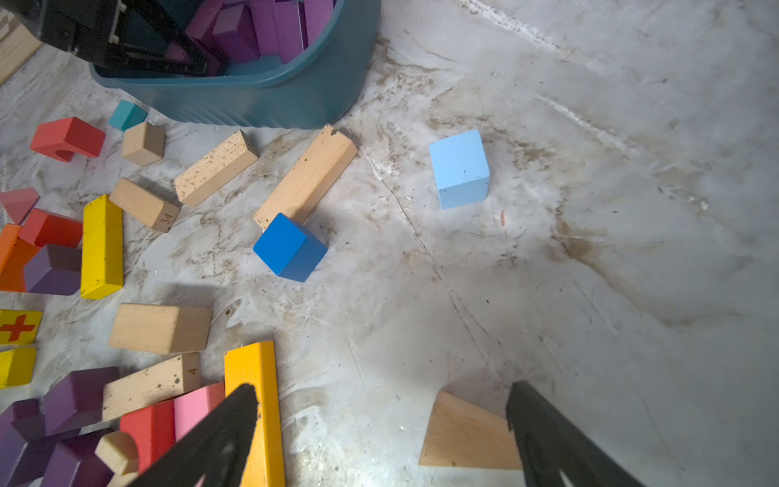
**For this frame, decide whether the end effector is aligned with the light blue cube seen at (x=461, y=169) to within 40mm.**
No.

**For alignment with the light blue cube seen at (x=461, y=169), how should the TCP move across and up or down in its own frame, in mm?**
42mm to the right; 53mm up.

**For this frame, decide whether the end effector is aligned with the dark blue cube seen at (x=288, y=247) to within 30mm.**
No.

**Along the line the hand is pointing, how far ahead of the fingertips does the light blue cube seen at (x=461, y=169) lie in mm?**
92mm.

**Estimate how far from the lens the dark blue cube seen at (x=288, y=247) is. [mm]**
172mm.

